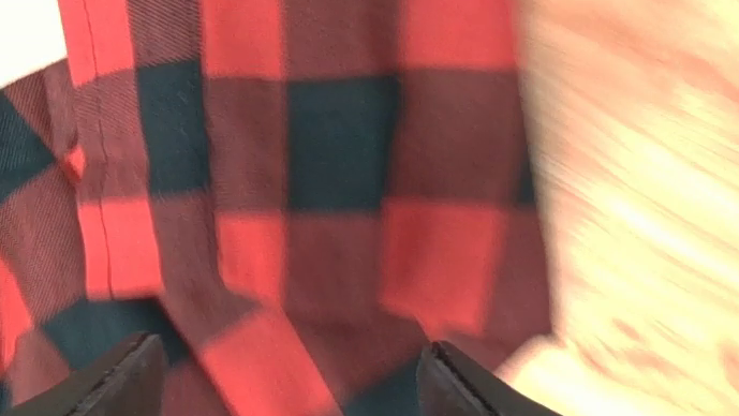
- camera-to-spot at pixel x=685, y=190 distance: 21.5 cm
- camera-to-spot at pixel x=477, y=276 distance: 22.0 cm
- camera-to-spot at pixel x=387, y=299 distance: 22.5 cm
